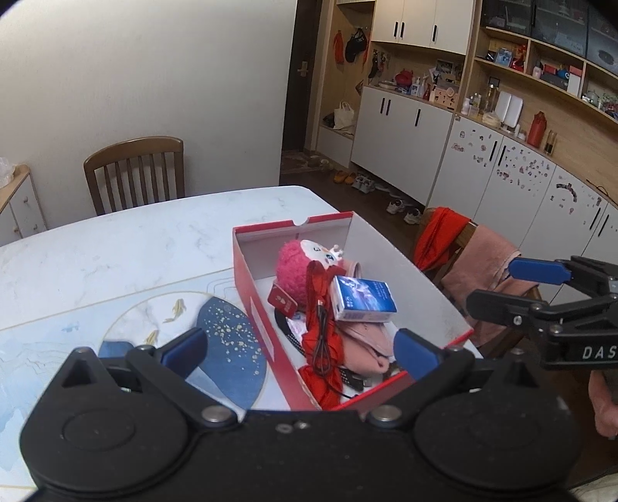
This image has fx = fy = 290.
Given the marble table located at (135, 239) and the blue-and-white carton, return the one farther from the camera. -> The marble table
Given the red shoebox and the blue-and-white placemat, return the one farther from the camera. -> The red shoebox
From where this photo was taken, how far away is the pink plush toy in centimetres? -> 37.1 centimetres
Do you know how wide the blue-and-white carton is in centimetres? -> 5.5 centimetres
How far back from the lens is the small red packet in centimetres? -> 38.9 centimetres
